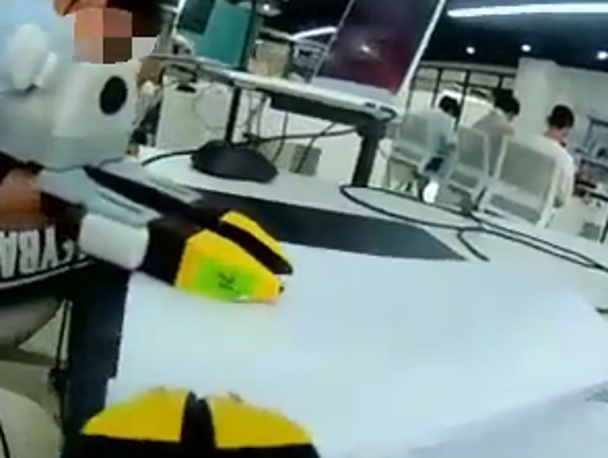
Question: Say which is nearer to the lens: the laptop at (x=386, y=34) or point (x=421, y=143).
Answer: laptop at (x=386, y=34)

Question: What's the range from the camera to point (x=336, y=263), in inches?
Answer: 12.0

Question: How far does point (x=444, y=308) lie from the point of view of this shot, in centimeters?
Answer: 27.2

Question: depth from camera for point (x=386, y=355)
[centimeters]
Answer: 19.4

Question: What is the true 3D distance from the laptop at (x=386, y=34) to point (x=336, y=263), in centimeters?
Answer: 52.2

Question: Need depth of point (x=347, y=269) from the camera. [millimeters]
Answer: 298

